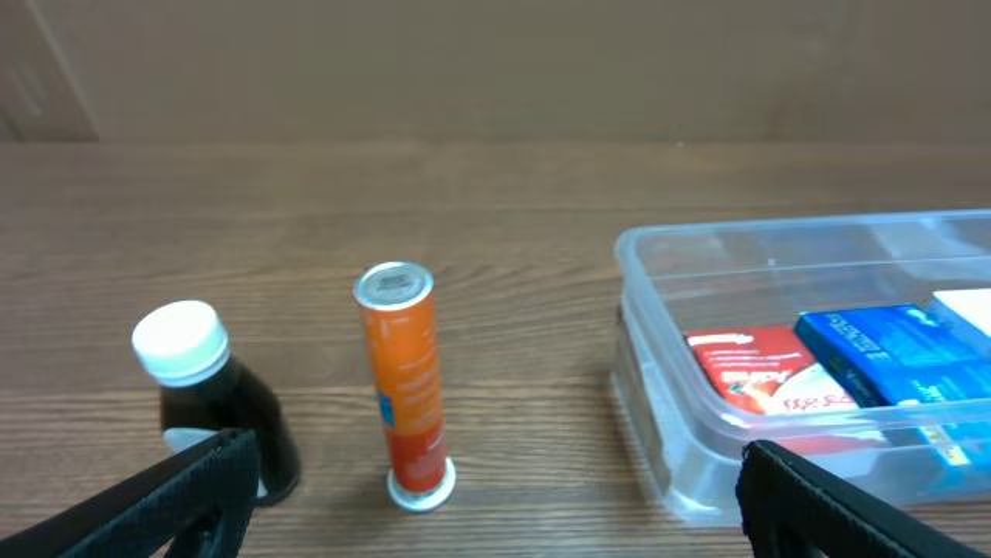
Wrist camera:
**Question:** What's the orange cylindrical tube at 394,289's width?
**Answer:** 2.5 centimetres.

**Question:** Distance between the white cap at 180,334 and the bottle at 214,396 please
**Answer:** 3.1 centimetres.

